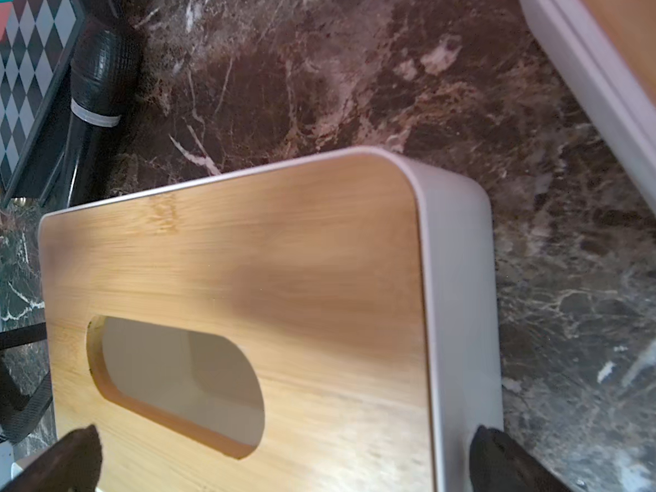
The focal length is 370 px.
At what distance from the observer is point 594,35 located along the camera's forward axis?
9.3 centimetres

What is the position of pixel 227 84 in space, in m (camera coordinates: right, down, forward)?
(-0.066, -0.097, 0.231)

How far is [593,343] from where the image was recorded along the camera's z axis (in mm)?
151

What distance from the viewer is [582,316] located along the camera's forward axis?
5.99 inches

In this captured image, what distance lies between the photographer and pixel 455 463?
95mm

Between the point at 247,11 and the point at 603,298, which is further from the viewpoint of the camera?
the point at 247,11

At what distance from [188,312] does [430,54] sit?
0.143m

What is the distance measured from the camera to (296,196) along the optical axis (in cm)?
9.9

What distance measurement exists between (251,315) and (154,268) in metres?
0.049

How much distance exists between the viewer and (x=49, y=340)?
183mm

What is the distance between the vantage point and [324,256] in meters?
0.097

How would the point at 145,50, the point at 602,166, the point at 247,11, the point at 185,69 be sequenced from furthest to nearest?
the point at 145,50, the point at 185,69, the point at 247,11, the point at 602,166

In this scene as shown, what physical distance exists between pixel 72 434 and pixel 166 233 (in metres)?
0.065

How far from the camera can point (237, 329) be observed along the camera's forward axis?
4.49 inches

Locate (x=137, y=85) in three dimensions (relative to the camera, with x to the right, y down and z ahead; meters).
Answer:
(-0.154, -0.121, 0.279)

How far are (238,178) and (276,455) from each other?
7.8 centimetres

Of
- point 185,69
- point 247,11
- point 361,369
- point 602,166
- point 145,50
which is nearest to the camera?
point 361,369

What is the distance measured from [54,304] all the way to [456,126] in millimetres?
211

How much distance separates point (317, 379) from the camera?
102mm

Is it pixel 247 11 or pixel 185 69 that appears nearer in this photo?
pixel 247 11

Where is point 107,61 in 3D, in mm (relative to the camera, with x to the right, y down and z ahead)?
(-156, -122, 241)

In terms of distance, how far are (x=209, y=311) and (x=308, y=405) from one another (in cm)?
4.3
